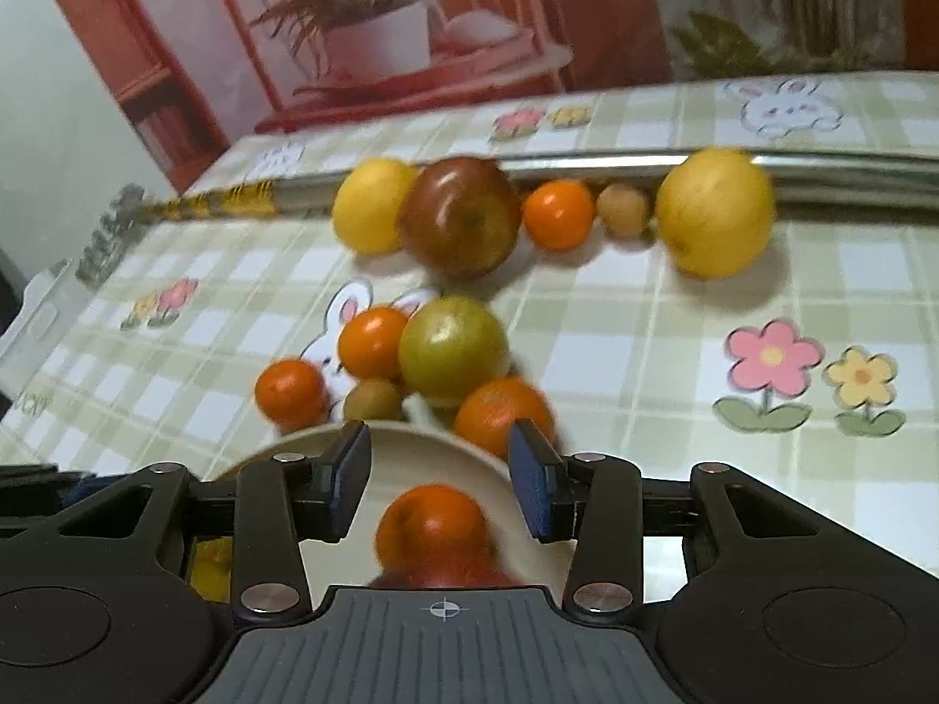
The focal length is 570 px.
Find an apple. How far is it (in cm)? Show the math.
Location: (461, 212)
Endpoints: (438, 274), (485, 158)
Span in pixels = sqrt((485 - 438)**2 + (274 - 158)**2) = 125 px
True span ~ 6.3 cm
Depth = focal length * true span / span in pixels = 570 * 6.3 / 125 = 28.7 cm
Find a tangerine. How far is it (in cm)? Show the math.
Location: (558, 212)
Endpoints: (523, 215), (595, 215)
Span in pixels = 595 - 523 = 72 px
True span ~ 3.7 cm
Depth = focal length * true span / span in pixels = 570 * 3.7 / 72 = 29.3 cm
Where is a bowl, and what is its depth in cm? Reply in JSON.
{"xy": [407, 455], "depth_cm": 21.3}
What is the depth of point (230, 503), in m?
0.086
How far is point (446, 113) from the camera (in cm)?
48.3
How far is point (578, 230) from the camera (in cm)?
27.7
